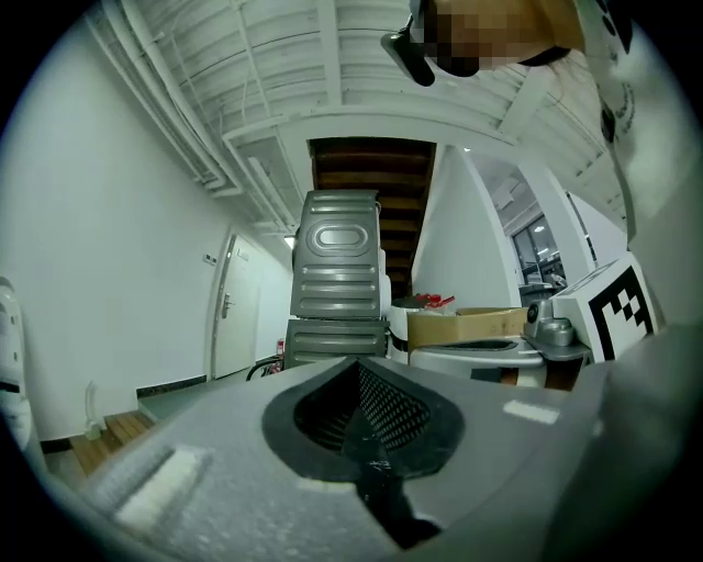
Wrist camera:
Operator: From this vantage point, how far off is the cardboard box? Answer in a sentence.
Robot: The camera is separated from the cardboard box by 1.7ft.
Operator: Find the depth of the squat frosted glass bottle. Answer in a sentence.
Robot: No squat frosted glass bottle in view, so I can't say.
Operator: Quick one: depth of point (370, 377)? Answer in a sentence.
Robot: The estimated depth of point (370, 377) from the camera is 0.3ft.
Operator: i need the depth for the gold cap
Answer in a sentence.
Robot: No gold cap in view, so I can't say.
Operator: Which has more distance from the camera: point (213, 307) or point (432, 165)? Answer in a sentence.
Robot: Between point (432, 165) and point (213, 307), the object deeper in the scene is point (213, 307).
